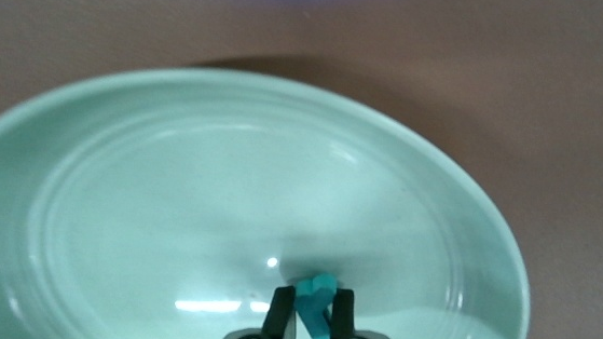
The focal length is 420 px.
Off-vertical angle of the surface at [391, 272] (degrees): 86 degrees
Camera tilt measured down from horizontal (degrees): 58 degrees
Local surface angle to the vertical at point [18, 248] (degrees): 56 degrees
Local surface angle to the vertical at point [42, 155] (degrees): 45 degrees
